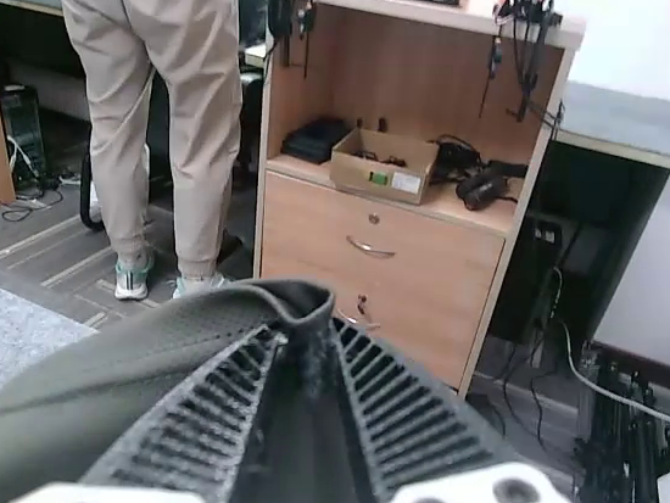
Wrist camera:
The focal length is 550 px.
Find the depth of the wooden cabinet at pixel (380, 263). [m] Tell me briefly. Roughly 1.17 meters from the viewpoint.
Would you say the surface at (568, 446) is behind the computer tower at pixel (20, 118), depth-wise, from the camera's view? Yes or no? no
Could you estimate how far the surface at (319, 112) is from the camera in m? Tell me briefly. Estimated at 1.28 meters.
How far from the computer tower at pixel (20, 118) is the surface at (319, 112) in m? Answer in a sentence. It's about 1.17 meters.
